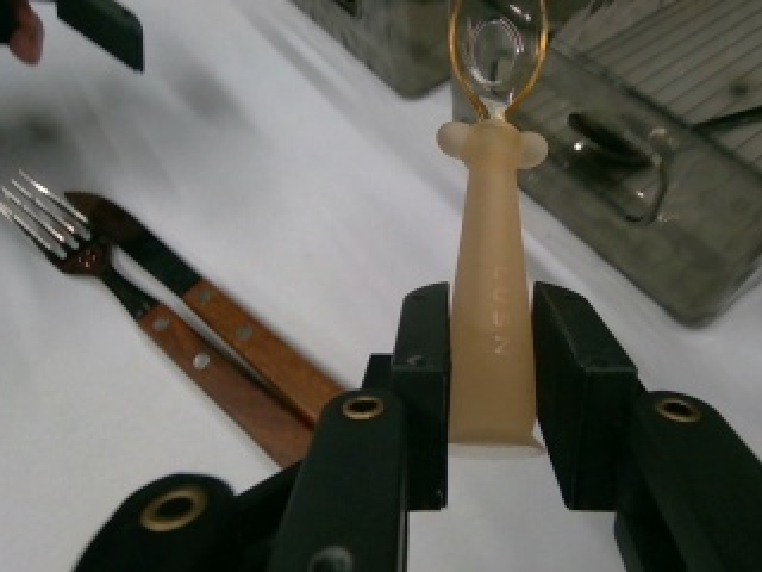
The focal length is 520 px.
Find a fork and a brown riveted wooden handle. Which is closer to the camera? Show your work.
Fork: at (29, 206), depth ≈ 24.8 cm
Brown riveted wooden handle: at (279, 430), depth ≈ 17.3 cm
Depths: 17.3 < 24.8
Closer to the camera: brown riveted wooden handle
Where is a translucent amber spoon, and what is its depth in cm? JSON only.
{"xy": [498, 29], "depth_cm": 13.9}
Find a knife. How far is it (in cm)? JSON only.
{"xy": [284, 370], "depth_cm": 18.4}
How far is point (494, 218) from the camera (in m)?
0.09
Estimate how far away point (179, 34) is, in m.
0.33
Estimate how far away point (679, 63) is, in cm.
27.4
